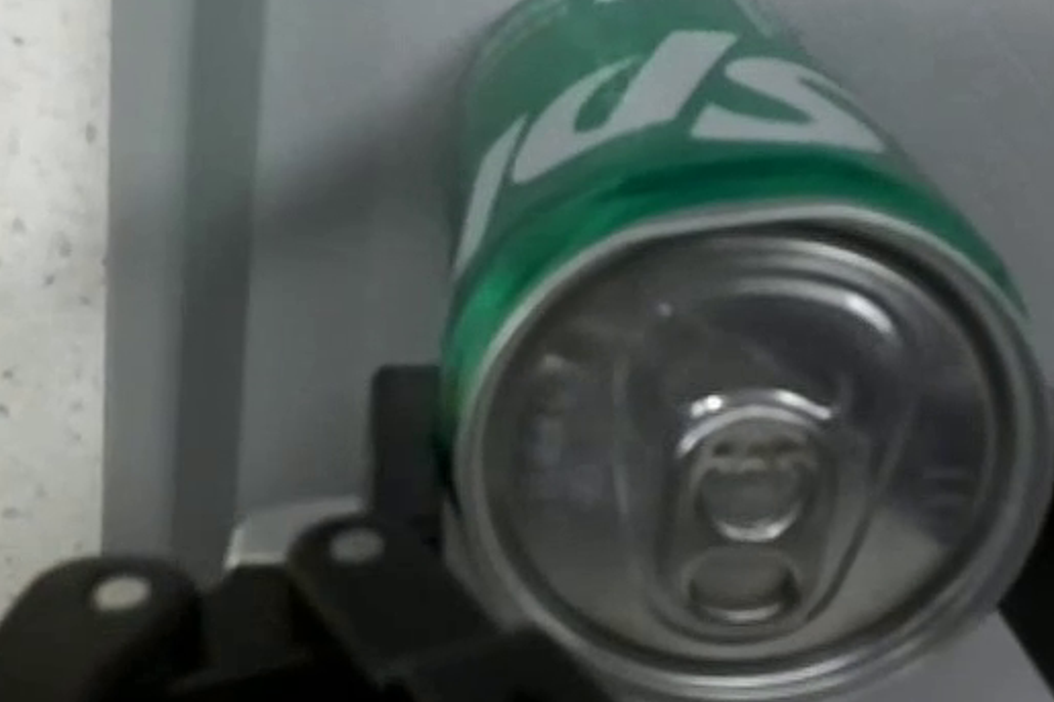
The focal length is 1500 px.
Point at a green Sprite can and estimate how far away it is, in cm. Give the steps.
Position in the image: (754, 430)
Edges: (444, 358), (1017, 310)
Size in pixels = √((1017 − 444)² + (358 − 310)²) = 575 px
True size ≈ 5.1 cm
Distance = focal length × true size ÷ size in pixels = 1500 × 5.1 ÷ 575 = 13.3 cm
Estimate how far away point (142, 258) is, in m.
0.24
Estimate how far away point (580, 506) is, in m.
0.14
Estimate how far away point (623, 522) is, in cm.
14.0
